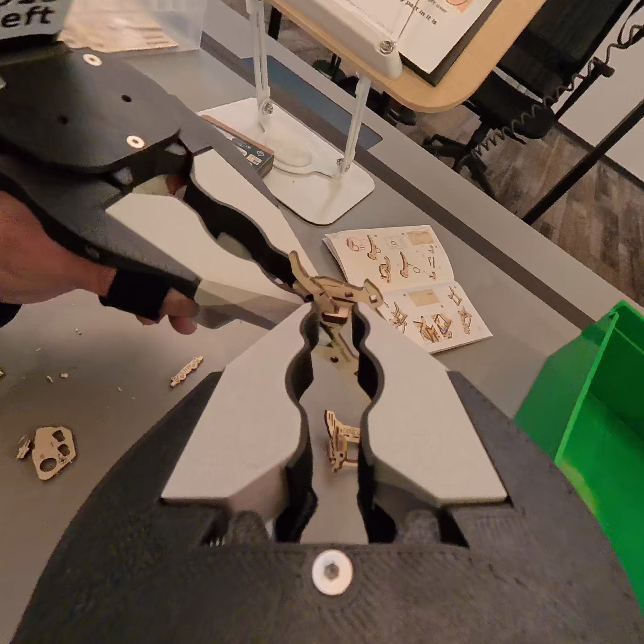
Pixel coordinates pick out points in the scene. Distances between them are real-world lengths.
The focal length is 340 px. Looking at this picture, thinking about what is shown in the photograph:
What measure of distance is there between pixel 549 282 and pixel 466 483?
578 mm

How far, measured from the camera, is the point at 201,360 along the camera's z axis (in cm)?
27.5

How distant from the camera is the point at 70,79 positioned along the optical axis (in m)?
0.142

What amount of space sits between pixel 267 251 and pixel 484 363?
316 mm

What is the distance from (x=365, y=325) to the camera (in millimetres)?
117

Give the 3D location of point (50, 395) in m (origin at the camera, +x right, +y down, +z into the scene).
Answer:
(-0.180, 0.050, 0.232)

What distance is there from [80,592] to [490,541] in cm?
6.5

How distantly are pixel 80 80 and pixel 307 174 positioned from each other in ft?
1.132

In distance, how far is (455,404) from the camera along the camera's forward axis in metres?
0.081

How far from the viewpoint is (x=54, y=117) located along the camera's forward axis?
131mm

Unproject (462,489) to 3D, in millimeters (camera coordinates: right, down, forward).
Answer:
(27, 32, 62)

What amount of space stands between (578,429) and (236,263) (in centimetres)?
42.0

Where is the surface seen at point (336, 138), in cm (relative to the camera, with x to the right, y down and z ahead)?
(2.6, -28.7, 54.9)

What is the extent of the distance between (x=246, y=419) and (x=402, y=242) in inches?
15.43

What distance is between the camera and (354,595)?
0.045 meters

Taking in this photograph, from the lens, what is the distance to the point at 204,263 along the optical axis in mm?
138

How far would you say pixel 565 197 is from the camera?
104.83 inches

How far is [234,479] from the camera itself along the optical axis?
0.215ft
